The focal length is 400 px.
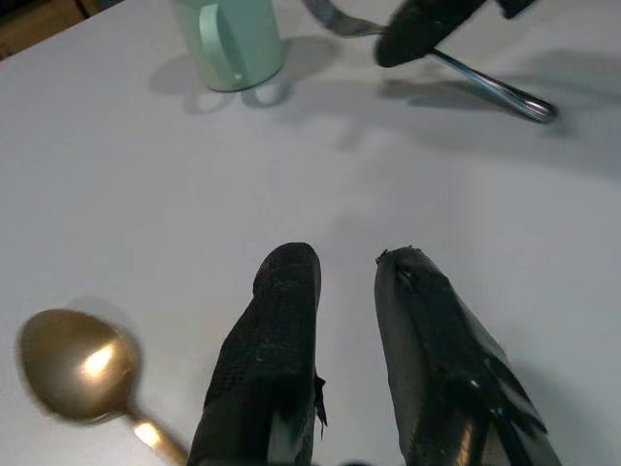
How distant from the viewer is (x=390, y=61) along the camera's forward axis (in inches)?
9.16

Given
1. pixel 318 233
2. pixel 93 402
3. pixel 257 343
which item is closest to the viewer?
pixel 257 343

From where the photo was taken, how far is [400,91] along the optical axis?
285mm

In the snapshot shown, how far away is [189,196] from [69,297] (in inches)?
3.46

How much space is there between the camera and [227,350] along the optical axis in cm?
6.5

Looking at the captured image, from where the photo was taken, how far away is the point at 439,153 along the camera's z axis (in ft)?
0.780

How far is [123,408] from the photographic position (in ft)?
0.541

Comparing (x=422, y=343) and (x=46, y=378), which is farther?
(x=46, y=378)

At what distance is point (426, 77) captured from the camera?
291 mm

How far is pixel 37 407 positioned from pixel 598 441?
223 mm

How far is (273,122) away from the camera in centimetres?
29.0

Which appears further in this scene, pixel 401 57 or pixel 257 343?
pixel 401 57

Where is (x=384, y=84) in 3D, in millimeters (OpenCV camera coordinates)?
(53, -111, 295)

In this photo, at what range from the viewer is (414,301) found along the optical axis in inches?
2.77

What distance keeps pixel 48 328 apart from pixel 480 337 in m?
0.196

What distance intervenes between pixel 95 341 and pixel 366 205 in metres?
0.150

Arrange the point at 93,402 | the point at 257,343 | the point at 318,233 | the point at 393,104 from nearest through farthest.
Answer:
1. the point at 257,343
2. the point at 93,402
3. the point at 318,233
4. the point at 393,104

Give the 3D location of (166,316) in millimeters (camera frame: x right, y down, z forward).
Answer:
(-73, 42, 193)

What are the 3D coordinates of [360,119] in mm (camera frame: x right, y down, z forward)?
(32, -78, 272)

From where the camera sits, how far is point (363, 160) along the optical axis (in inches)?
9.65

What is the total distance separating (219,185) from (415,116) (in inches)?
5.45

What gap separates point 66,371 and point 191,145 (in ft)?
0.571

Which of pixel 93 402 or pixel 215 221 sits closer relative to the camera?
pixel 93 402
